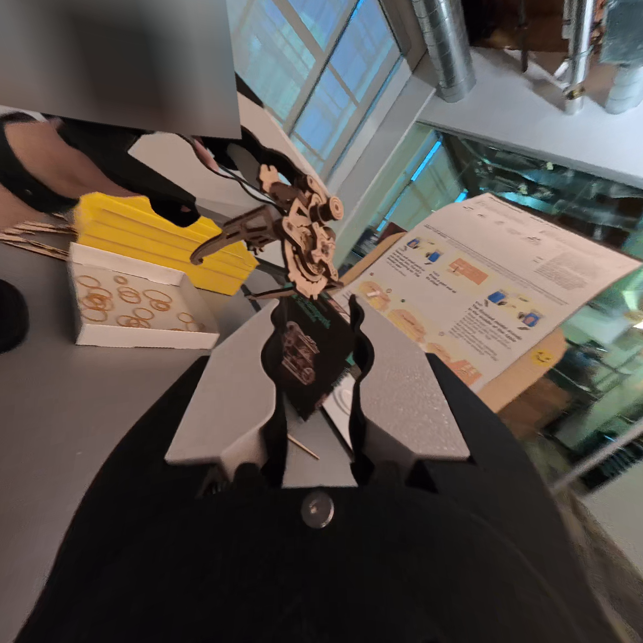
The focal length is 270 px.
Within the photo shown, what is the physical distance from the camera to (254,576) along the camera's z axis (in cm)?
4.2

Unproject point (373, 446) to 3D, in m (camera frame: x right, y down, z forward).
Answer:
(0.014, 0.033, 0.070)

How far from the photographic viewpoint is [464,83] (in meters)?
2.650

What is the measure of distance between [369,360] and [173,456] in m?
0.062

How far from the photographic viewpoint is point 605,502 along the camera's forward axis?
10.128 ft

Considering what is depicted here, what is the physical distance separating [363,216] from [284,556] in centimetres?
388.3

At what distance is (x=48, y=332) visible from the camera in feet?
1.004

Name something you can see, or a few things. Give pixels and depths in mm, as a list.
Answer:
- desk [69,400]: 264 mm

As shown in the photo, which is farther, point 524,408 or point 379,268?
point 524,408

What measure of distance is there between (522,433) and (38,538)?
2757 mm

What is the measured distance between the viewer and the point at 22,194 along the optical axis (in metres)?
0.204

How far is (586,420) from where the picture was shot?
15.247 feet

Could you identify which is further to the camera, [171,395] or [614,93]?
[614,93]

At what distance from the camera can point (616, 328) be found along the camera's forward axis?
432.3 cm

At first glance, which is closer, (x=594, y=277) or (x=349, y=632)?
(x=349, y=632)

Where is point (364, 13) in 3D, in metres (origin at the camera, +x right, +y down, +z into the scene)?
(0.402, -2.893, 2.537)

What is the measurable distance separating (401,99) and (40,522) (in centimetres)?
412.9

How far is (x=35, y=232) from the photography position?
0.421 metres
